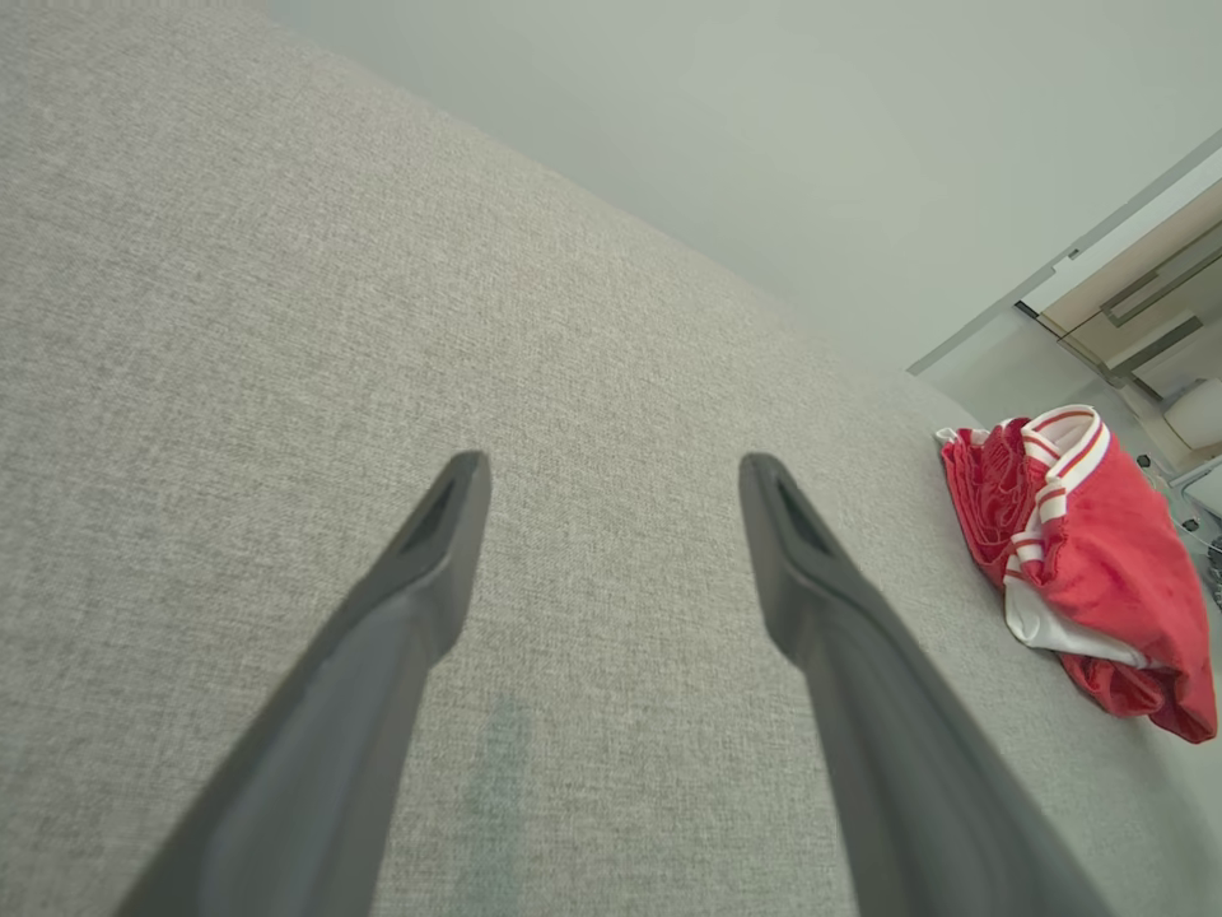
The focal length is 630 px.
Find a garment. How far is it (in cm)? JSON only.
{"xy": [1104, 575], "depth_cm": 31.6}
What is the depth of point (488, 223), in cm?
26.7
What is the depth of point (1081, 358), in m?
2.710
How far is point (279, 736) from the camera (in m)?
0.061
